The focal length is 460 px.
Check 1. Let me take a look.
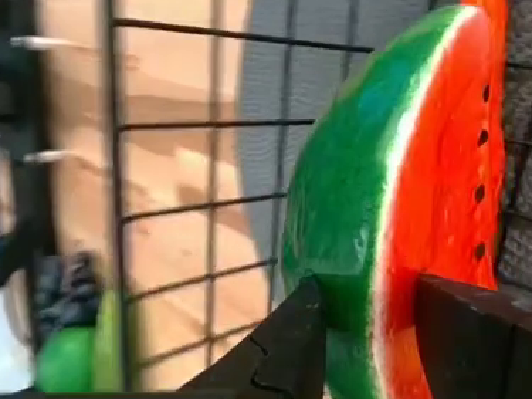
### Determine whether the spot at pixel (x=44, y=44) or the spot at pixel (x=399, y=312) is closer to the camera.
The spot at pixel (x=399, y=312), by the look of it.

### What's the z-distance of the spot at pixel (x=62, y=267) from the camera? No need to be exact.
That's 464 millimeters.

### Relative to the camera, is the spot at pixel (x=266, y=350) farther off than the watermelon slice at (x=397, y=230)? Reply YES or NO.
NO

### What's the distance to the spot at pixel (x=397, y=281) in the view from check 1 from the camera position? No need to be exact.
Looks like 92 millimeters.

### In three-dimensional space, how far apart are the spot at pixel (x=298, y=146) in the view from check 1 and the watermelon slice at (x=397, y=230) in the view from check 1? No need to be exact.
My estimate is 160 millimeters.

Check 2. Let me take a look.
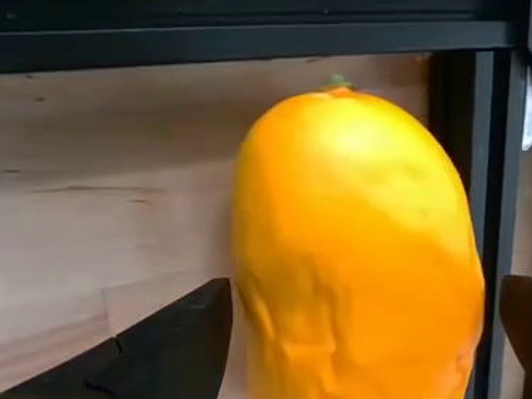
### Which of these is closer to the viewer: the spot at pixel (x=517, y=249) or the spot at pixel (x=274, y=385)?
The spot at pixel (x=274, y=385) is closest.

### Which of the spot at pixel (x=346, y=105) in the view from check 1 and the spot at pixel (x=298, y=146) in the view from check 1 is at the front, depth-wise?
Looks like the spot at pixel (x=346, y=105) in the view from check 1.

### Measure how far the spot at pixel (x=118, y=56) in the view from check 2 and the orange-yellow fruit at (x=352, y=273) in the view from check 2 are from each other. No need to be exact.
They're about 63 millimeters apart.

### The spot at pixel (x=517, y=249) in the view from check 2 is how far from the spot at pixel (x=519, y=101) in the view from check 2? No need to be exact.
Around 62 millimeters, point to point.

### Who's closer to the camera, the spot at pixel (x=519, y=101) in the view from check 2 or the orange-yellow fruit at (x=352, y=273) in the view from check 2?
The nearer one is the orange-yellow fruit at (x=352, y=273) in the view from check 2.

